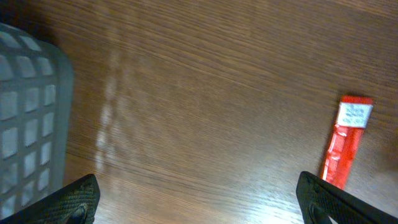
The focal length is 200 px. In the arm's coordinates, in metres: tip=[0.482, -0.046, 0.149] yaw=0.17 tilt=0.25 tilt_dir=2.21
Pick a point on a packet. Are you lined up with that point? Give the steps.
Packet: pixel (348, 143)
Where the gripper would land: (213, 110)
Gap right in the picture ≈ 0.158 m
Gap up in the picture ≈ -0.032 m
Picture right, in the arm's axes = (cos(yaw), sin(yaw)) = (cos(0.17), sin(0.17)) = (0.986, 0.169)
Picture up, in the arm's axes = (-sin(yaw), cos(yaw)) = (-0.169, 0.986)
Move = gap right · picture right + gap up · picture up = 0.158 · (0.986, 0.169) + (-0.032) · (-0.169, 0.986) = (0.161, -0.005) m
Goal = tip + move = (0.482, -0.046) + (0.161, -0.005) = (0.643, -0.051) m
Length of the move = √(0.161² + (-0.005)²) = 0.161 m
Lined up (within 0.02 m)? 0.161 ≥ 0.02, so no
